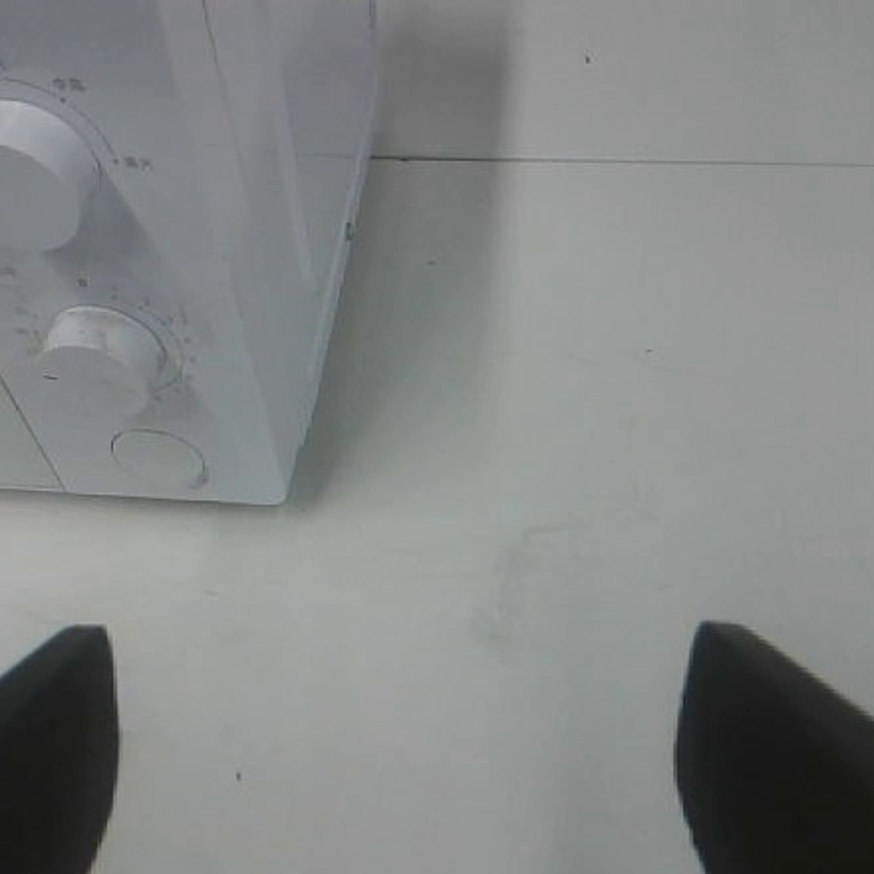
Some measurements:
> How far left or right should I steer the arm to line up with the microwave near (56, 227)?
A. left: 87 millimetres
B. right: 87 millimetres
A
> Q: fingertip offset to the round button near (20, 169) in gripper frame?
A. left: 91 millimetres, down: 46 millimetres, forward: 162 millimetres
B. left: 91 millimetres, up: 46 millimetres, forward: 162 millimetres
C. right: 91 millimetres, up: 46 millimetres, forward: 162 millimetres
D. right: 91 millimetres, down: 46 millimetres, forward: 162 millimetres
B
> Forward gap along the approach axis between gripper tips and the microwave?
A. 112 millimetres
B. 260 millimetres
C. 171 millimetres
C
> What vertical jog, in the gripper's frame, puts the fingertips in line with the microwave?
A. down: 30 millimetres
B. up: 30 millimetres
B
